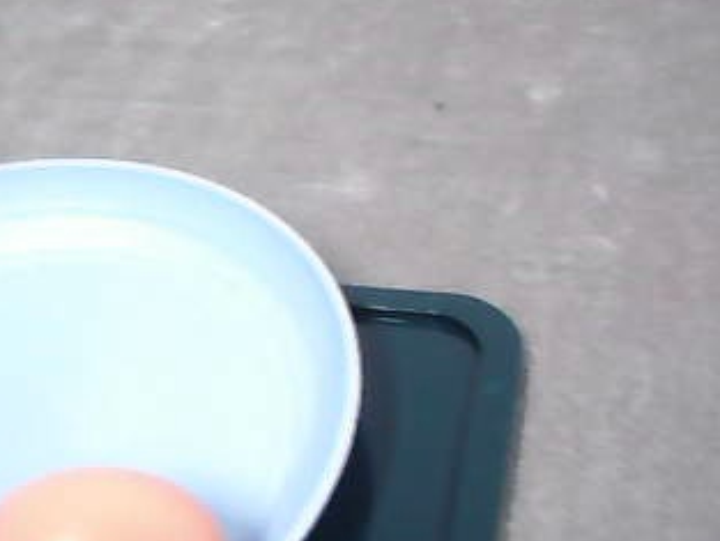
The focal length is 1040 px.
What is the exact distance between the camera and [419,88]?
1.391 ft

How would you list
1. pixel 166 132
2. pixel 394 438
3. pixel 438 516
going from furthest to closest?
pixel 166 132 → pixel 394 438 → pixel 438 516

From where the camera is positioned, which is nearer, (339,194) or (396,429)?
(396,429)

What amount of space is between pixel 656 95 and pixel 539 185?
0.070m

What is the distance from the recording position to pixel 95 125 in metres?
0.420

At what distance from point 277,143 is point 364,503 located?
17.4 centimetres

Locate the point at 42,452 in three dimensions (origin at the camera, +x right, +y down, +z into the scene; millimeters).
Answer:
(-91, 52, 289)

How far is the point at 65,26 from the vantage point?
1.578 feet

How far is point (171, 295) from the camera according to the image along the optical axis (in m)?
0.324

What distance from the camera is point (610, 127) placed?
1.298ft

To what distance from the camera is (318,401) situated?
0.278m

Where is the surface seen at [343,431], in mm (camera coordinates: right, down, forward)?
(-4, 40, 256)

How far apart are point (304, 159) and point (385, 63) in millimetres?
69

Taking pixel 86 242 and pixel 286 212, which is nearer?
pixel 86 242

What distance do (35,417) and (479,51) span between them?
241 millimetres

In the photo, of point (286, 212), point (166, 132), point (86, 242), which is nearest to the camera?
point (86, 242)

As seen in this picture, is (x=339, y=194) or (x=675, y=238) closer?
(x=675, y=238)

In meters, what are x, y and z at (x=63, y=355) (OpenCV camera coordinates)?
(-0.091, 0.026, 0.314)

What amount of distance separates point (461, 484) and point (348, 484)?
3.0 centimetres

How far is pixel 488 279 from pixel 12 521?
0.572ft

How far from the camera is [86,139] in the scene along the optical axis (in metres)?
0.414

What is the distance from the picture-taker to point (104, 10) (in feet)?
1.606

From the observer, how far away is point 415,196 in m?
0.374
